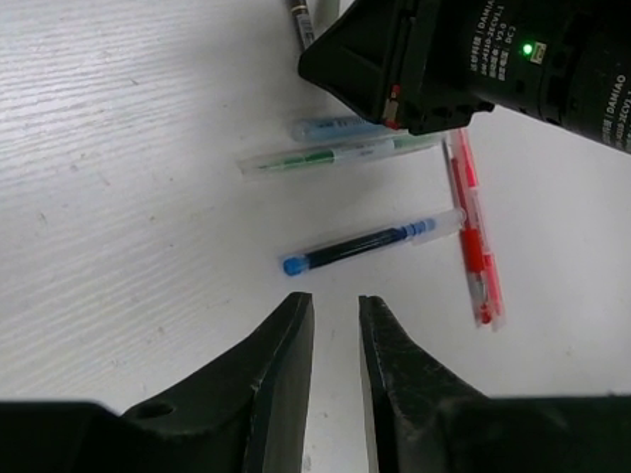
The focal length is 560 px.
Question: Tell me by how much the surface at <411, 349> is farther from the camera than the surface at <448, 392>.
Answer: 2.2 centimetres

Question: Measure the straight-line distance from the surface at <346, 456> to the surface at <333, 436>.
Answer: 1.5 centimetres

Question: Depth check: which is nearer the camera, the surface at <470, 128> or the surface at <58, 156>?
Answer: The surface at <58, 156>

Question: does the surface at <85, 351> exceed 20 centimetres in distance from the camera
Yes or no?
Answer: Yes

